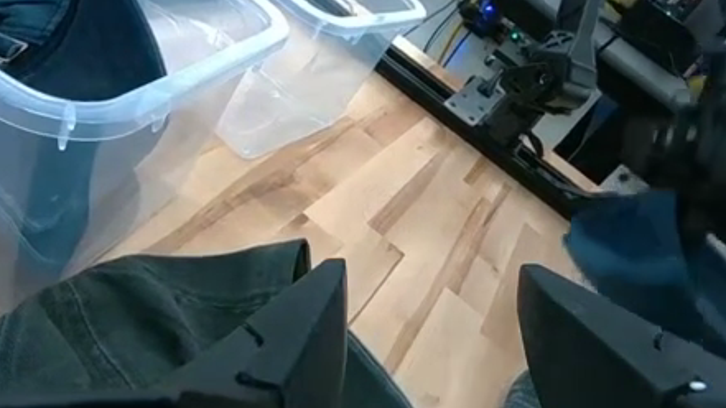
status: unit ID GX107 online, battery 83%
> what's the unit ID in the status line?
GX107
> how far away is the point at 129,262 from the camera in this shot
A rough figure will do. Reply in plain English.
The camera is 307 mm from the point at 129,262.
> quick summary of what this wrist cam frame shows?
A dark two-jaw gripper is over a wooden tabletop with dark green and blue fabric items, clear plastic bins at the upper left, and robot hardware and cables at the upper right.
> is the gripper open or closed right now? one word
Open
